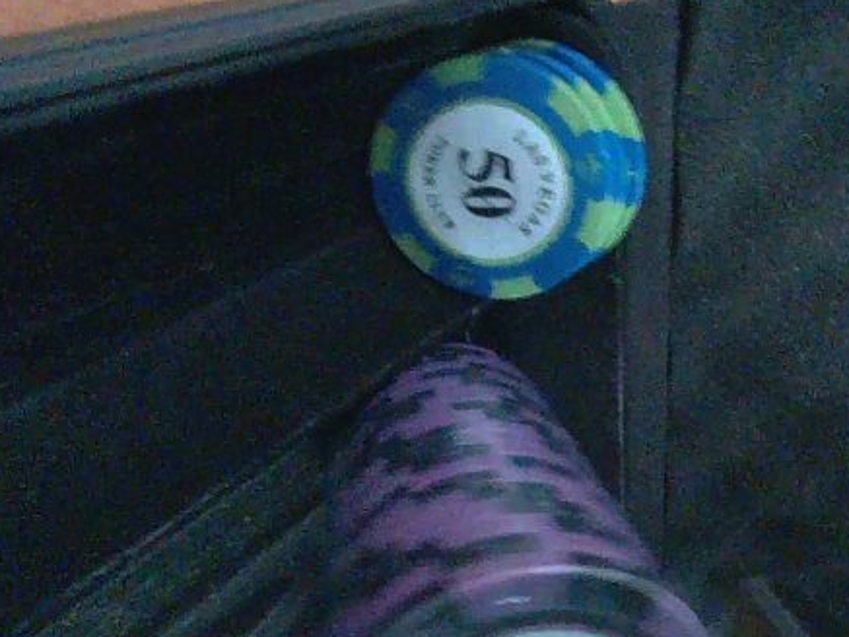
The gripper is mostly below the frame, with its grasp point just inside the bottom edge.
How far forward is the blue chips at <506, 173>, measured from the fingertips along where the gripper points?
around 4.7 centimetres
